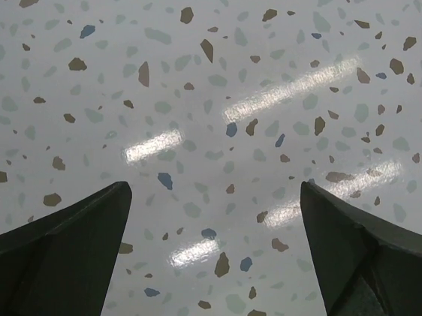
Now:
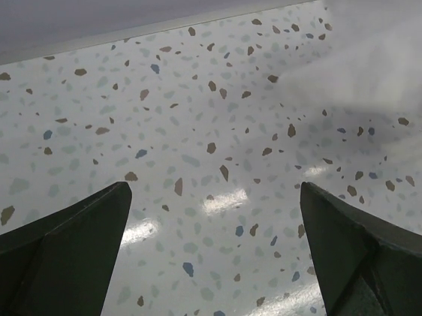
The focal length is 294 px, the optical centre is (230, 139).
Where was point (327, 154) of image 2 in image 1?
[362, 13]
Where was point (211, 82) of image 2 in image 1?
out of view
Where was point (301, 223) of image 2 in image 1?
[319, 115]
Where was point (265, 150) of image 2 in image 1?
[267, 13]
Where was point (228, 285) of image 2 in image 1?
[219, 198]
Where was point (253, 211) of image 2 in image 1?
[250, 102]
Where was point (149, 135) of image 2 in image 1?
[96, 3]
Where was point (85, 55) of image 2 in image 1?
out of view
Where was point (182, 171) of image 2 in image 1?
[146, 52]
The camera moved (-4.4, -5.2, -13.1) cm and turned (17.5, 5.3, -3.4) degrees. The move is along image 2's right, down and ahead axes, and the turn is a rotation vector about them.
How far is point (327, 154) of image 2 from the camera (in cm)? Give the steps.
In image 1: (362, 13)
Lens distortion: small
Without the rotation = (362, 13) rotated by (-17.5, -5.3, 3.4) degrees = (326, 118)
Parallax in y = 118 - 154 = -36 px
Pixels from centre = 118 - 139 = -21 px
Depth = (focal length × move down - pixels from centre × move ahead) / parallax = (294 × (-5.2) - (-21) × (-13.1)) / (-36) = (-1528.8 - 275.1) / (-36) = -1803.9 / (-36) = 50.1 cm
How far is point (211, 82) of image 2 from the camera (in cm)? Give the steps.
In image 1: out of view, so can't triangulate
Depth by eye ≈ 51.2 cm
